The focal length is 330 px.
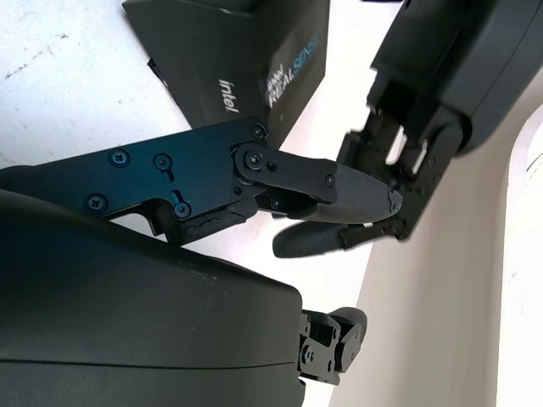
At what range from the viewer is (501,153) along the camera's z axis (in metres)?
0.901

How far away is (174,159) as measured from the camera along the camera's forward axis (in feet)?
0.257

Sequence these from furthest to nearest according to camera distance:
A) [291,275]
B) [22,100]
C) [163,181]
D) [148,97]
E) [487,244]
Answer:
[487,244]
[291,275]
[148,97]
[22,100]
[163,181]

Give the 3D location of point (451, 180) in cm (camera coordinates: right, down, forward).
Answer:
(47.0, -6.6, 90.1)

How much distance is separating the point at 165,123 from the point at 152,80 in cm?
2.4

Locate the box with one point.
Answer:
[247,59]

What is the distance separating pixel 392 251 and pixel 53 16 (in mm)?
810

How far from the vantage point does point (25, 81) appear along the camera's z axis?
0.428 ft

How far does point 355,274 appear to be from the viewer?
2.072 feet

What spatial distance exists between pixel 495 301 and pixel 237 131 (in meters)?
0.737

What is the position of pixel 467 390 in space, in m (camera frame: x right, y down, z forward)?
(0.369, 0.365, 0.648)

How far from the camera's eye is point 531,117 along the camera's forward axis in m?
0.796

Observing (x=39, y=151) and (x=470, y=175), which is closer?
(x=39, y=151)

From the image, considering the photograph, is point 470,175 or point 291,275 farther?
point 470,175

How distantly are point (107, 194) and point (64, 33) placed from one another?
0.112 metres

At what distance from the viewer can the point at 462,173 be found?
903 mm

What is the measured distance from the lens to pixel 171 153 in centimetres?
7.8

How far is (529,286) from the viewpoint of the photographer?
28.10 inches
